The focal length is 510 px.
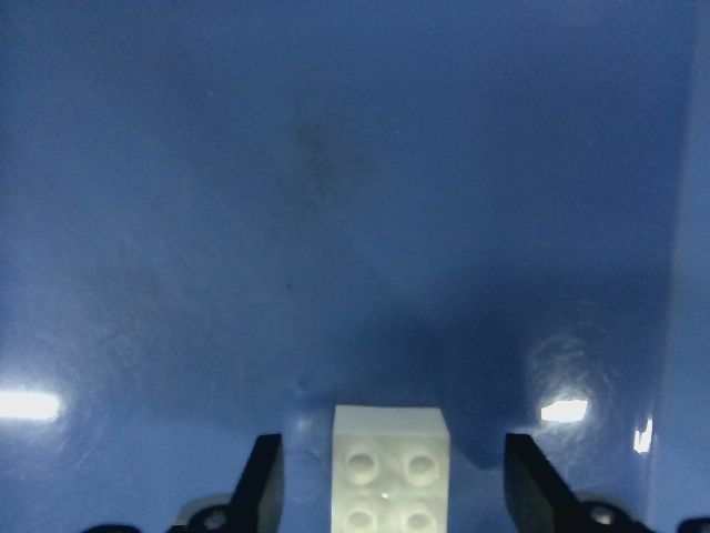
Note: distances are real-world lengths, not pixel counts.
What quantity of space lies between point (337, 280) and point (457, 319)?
0.129 feet

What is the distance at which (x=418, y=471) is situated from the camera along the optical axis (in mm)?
144

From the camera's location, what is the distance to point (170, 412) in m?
0.165

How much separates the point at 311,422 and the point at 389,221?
0.226ft

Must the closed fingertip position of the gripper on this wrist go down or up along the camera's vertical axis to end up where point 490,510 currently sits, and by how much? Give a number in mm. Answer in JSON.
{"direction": "down", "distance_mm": 21}

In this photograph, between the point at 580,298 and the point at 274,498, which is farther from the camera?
the point at 580,298

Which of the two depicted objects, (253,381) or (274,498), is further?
(253,381)

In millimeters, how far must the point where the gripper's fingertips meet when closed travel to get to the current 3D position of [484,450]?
28

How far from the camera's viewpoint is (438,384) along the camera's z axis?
0.162 meters

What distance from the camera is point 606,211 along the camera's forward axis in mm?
155

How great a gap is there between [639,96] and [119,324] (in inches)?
6.82

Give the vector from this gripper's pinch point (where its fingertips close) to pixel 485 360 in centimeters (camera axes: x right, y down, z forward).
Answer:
(2.7, -2.9, 0.0)

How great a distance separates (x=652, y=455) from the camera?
0.534 feet

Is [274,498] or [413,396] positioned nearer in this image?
[274,498]

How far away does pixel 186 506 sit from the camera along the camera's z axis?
0.166 meters

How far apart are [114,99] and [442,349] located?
0.413ft

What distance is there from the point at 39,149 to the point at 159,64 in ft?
0.150

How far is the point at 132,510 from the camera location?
0.171m

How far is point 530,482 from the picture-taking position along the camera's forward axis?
0.129 metres

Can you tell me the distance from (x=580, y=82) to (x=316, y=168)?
0.082m

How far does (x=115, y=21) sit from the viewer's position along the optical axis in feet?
0.499

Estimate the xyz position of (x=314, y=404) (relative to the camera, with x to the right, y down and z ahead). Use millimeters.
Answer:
(-15, 44, 164)

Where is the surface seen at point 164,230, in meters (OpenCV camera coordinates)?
(-0.061, -0.011, 0.159)

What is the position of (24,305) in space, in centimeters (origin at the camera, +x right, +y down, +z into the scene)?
(-10.6, 1.3, 16.2)

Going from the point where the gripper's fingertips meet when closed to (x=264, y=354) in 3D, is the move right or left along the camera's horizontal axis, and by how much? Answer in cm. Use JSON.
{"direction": "left", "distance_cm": 4.2}
